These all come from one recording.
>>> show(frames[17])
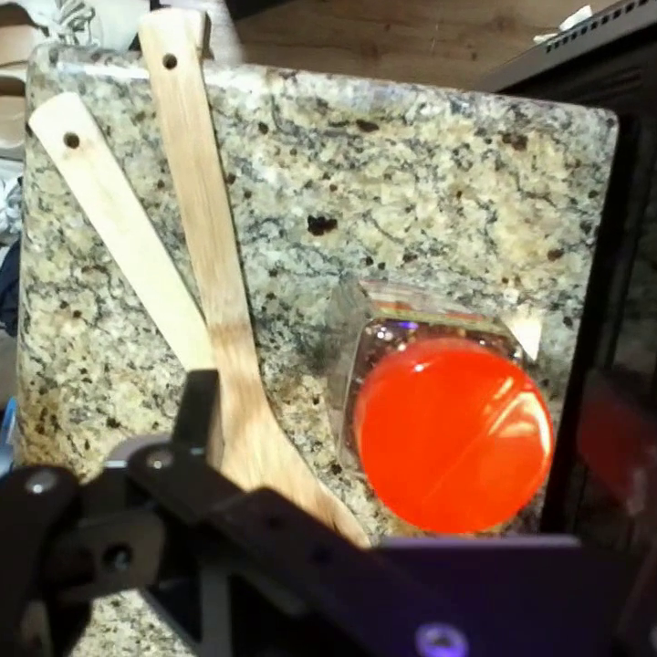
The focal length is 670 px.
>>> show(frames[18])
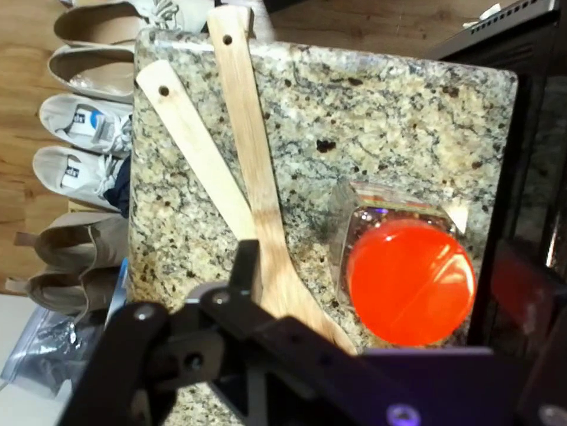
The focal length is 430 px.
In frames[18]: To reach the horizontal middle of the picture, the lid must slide left.
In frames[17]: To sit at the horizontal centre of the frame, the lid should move left.
